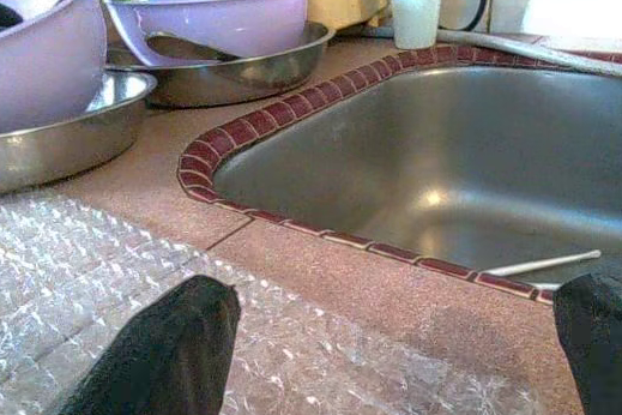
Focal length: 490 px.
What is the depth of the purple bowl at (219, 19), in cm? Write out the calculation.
True size ≈ 12.4 cm
Opposite edges: (119, 31), (306, 9)
Size in the image = √((306 − 119)² + (31 − 9)²) = 188 px
Distance from the camera = focal length × true size ÷ size in the image = 490 × 12.4 ÷ 188 = 32.3 cm
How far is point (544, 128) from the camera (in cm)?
41.9
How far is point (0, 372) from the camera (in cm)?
13.3
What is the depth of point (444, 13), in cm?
49.5
